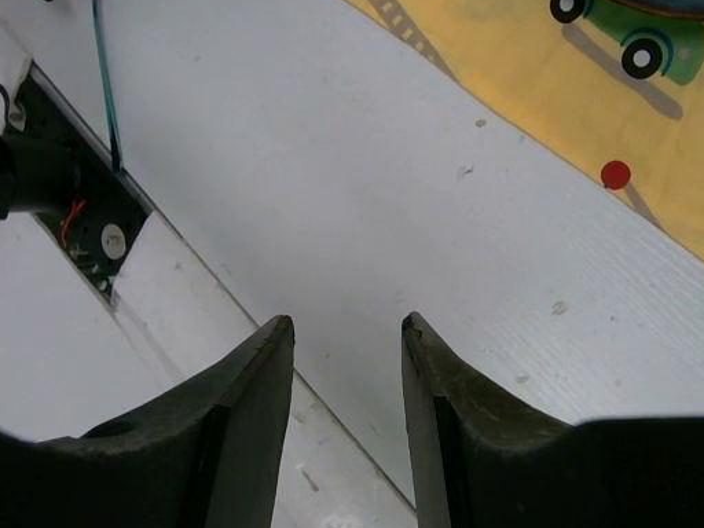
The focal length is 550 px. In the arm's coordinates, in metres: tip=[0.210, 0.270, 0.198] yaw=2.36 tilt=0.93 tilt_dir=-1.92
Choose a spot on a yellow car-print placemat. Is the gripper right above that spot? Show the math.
Yellow car-print placemat: at (679, 112)
Going straight down, the gripper lands at: (512, 270)
Error right in the image ≈ 0.079 m
Error up in the image ≈ 0.076 m
Image right, in the arm's axes = (cos(yaw), sin(yaw)) = (cos(2.36), sin(2.36)) = (-0.710, 0.704)
Image up, in the arm's axes = (-sin(yaw), cos(yaw)) = (-0.704, -0.710)
Move = error right · image right + error up · image up = 0.079 · (-0.710, 0.704) + 0.076 · (-0.704, -0.710) = (-0.110, 0.002) m
Goal = tip + move = (0.210, 0.270) + (-0.110, 0.002) = (0.100, 0.272) m
Distance to move = √((-0.110)² + 0.002²) = 0.110 m
Lined up (within 0.02 m)? 0.110 ≥ 0.02, so no
